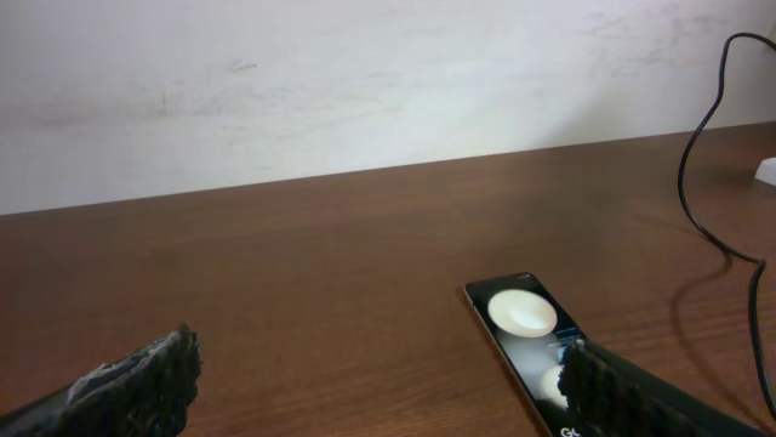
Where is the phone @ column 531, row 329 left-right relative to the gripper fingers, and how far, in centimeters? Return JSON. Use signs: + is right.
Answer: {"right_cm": 11.6}
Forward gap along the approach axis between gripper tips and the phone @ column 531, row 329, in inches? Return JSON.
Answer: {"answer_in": 6.9}
